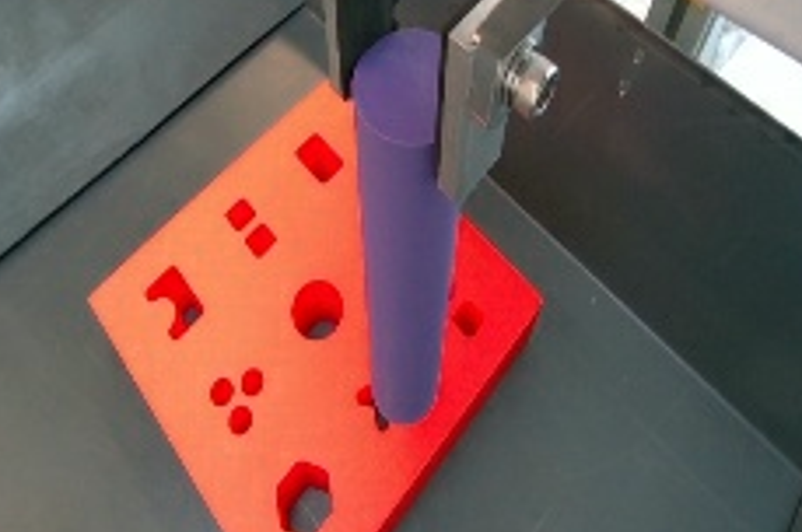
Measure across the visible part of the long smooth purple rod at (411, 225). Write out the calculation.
Physical size ≈ 2.9 cm
Endpoints: (362, 229), (453, 222)
Size in the image = √((453 − 362)² + (229 − 222)²) = 91 px
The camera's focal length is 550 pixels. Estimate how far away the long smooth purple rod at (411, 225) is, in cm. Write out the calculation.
Distance = focal length × physical size / size in the image = 550 × 2.9 / 91 = 17.5 cm
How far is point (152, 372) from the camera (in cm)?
36.0
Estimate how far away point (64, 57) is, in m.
0.470
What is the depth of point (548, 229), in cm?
46.0
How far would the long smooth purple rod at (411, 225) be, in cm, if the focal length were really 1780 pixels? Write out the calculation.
Distance = focal length × physical size / size in the image = 1780 × 2.9 / 91 = 56.7 cm
